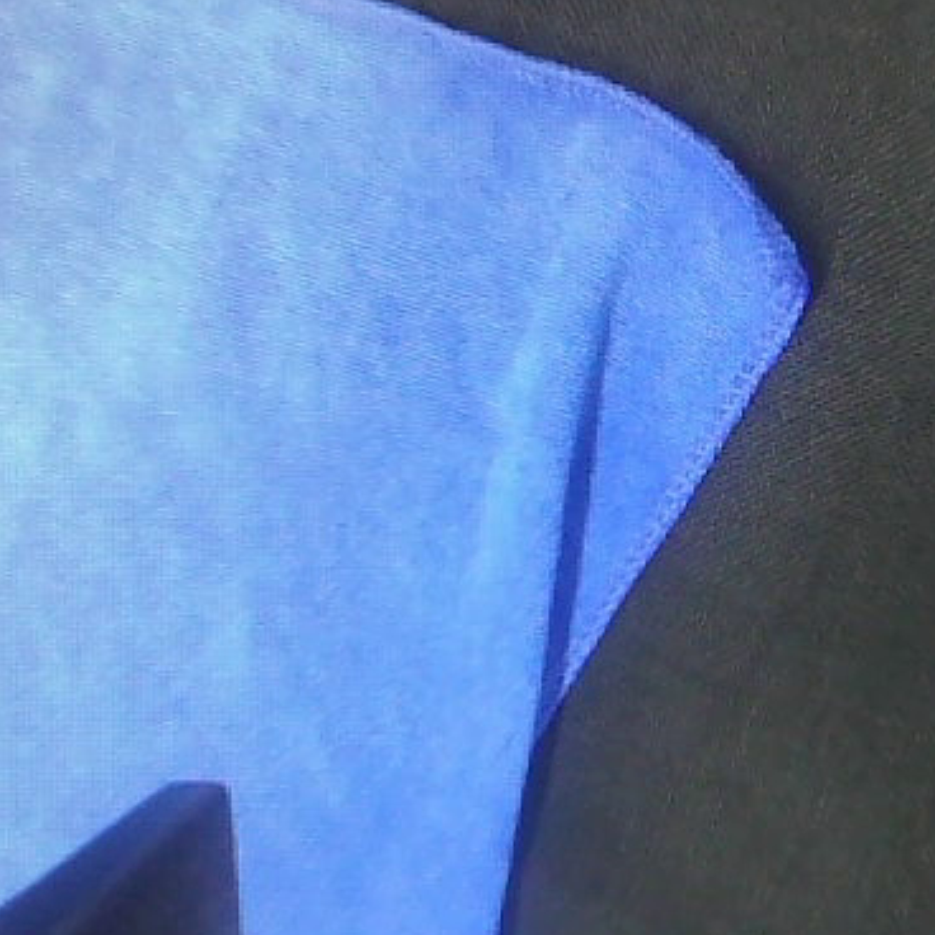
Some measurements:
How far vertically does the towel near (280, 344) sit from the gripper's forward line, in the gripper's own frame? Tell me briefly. A correction of 0.013 metres up.
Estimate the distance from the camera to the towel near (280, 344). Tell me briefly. 0.279 metres from the camera.
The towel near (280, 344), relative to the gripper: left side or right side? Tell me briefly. Left, as far as I can tell.
